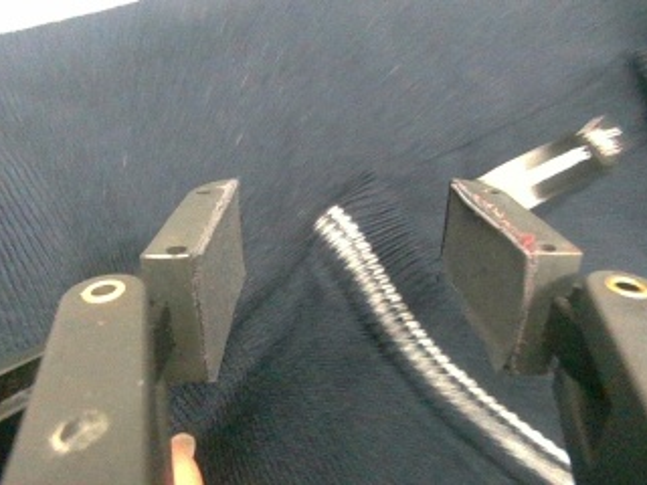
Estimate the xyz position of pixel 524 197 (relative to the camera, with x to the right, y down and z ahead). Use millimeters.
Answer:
(66, -15, 144)

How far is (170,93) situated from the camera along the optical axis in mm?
138

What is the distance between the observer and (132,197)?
0.122m

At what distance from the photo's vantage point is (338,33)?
6.38 inches

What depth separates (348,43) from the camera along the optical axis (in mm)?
161

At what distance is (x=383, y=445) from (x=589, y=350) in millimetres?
60

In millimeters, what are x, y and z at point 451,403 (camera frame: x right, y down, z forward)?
(33, 42, 114)

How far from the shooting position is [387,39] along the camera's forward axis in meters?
0.166

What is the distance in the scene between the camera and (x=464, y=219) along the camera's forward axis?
3.78 inches

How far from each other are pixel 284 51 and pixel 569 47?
121 mm

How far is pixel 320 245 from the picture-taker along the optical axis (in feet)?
0.418

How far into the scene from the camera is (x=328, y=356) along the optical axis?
11.5 cm

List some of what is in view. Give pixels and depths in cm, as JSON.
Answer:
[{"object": "shiny neck label", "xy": [552, 164], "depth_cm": 15.3}]

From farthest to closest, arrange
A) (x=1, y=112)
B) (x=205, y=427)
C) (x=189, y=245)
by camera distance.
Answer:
(x=1, y=112), (x=205, y=427), (x=189, y=245)

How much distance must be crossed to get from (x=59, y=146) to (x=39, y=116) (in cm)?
1.3

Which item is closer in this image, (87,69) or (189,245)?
(189,245)

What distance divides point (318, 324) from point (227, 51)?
0.098m

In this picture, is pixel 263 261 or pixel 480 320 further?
pixel 263 261
